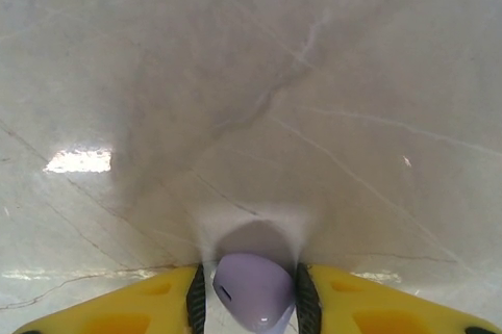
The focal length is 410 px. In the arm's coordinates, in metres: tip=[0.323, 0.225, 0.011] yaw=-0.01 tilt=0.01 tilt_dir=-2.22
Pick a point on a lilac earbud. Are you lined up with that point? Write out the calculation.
Lilac earbud: pixel (251, 288)
Where the gripper would land: (250, 286)
Offset right in the image ≈ 0.000 m
Offset up in the image ≈ 0.006 m
Image right, in the arm's axes = (cos(yaw), sin(yaw)) = (cos(-0.01), sin(-0.01)) = (1.000, -0.010)
Image up, in the arm's axes = (-sin(yaw), cos(yaw)) = (0.010, 1.000)
Move = offset right × image right + offset up × image up = 0.000 × (1.000, -0.010) + 0.006 × (0.010, 1.000) = (0.000, 0.006) m
Goal = tip + move = (0.323, 0.225) + (0.000, 0.006) = (0.323, 0.231) m
Distance to move = √(0.000² + 0.006²) = 0.006 m
Lined up (within 0.02 m)? 0.006 < 0.02, so yes
